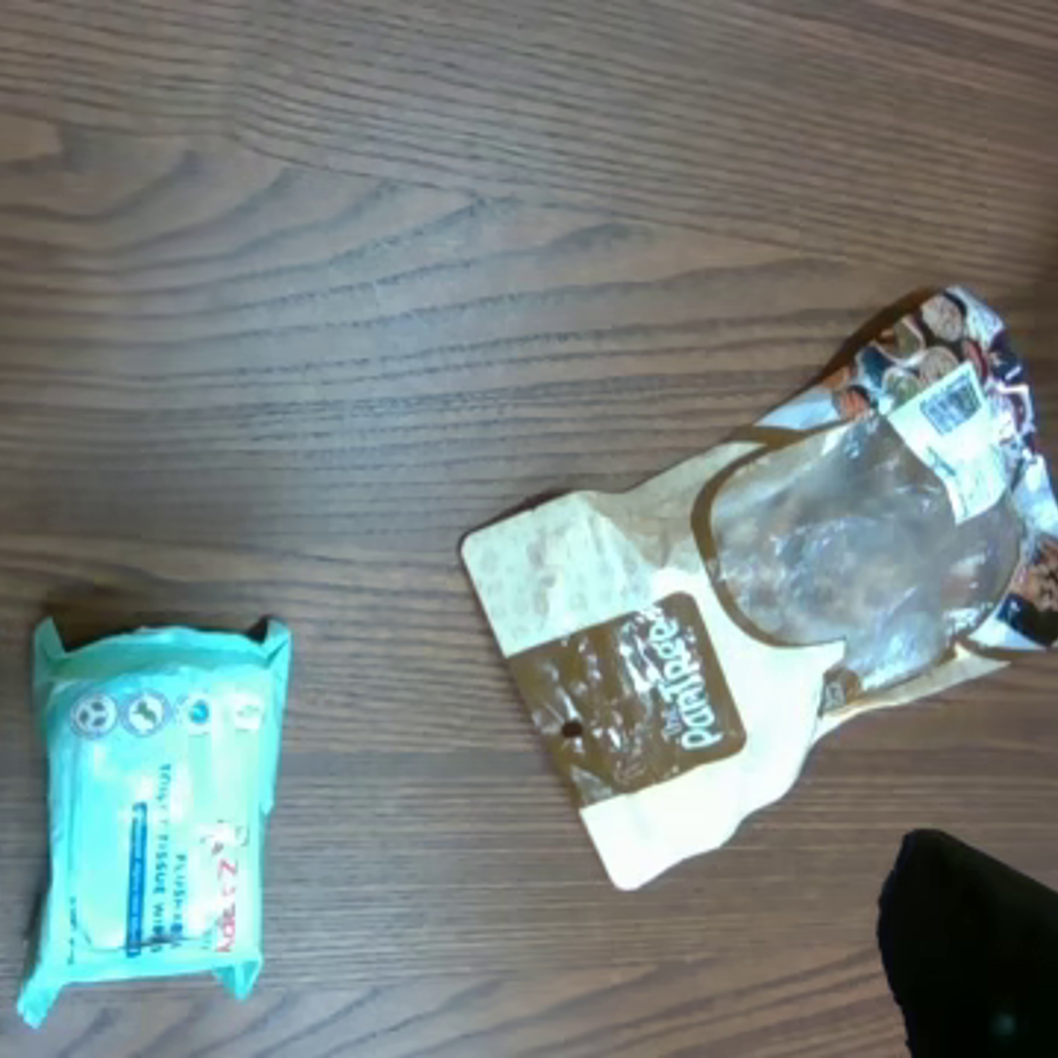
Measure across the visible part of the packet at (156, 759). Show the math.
Physical span: about 10.8 cm
Endpoints: (148, 976), (162, 629)
Span in the image = sqrt((162 - 148)^2 + (976 - 629)^2) = 347 px
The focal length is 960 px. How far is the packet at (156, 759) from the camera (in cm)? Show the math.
Distance from the camera = focal length * physical span / span in the image = 960 * 10.8 / 347 = 29.9 cm
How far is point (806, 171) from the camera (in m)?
0.350
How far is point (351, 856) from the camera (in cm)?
34.0
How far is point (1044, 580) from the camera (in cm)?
40.9
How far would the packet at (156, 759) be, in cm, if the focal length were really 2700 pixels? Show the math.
Distance from the camera = focal length * physical span / span in the image = 2700 * 10.8 / 347 = 84.0 cm
